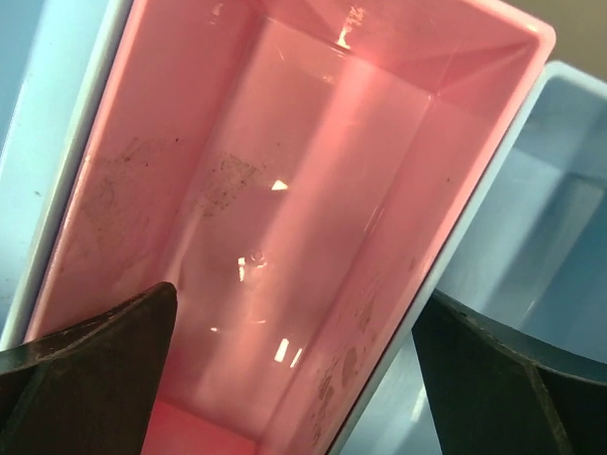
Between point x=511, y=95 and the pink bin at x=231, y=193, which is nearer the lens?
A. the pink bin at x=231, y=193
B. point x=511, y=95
B.
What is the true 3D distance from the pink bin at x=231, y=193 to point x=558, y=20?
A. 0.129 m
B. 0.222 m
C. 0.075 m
A.
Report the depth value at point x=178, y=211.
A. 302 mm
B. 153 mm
B.
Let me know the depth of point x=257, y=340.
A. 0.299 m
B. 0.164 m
B.
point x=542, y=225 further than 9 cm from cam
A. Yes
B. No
A.
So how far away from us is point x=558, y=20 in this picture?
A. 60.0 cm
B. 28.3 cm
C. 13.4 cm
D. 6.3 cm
C.
